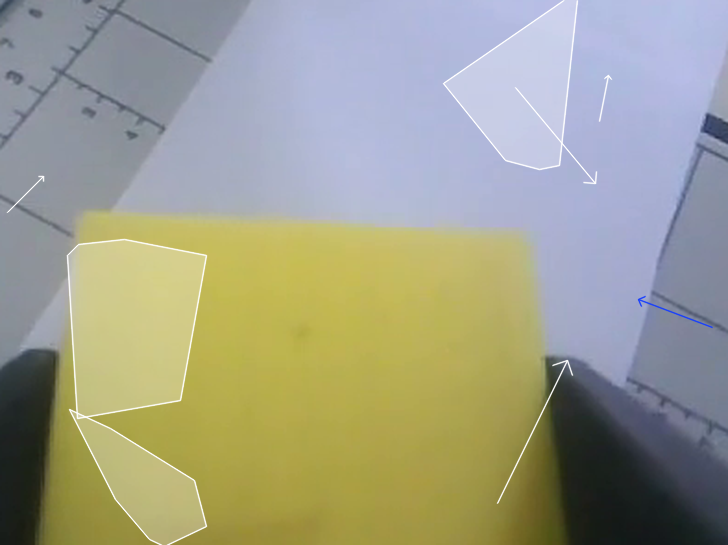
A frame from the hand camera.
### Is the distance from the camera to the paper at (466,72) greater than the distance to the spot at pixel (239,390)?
yes

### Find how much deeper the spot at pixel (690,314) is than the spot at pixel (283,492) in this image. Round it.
10 centimeters

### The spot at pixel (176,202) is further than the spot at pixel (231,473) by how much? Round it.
10 centimeters

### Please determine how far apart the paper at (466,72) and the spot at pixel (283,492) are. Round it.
14 centimeters

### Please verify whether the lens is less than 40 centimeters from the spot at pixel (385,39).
yes

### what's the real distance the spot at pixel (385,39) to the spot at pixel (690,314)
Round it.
9 centimeters

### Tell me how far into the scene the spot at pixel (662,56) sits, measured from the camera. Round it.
23 centimeters

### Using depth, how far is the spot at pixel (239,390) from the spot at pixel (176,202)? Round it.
9 centimeters

